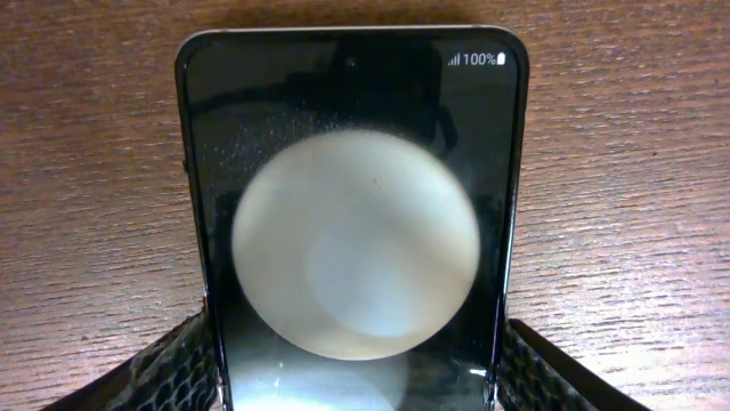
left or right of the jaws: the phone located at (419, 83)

right

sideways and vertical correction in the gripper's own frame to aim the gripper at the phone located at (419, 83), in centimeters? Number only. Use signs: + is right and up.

(1.2, 6.2)

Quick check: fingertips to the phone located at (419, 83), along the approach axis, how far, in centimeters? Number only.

0.7

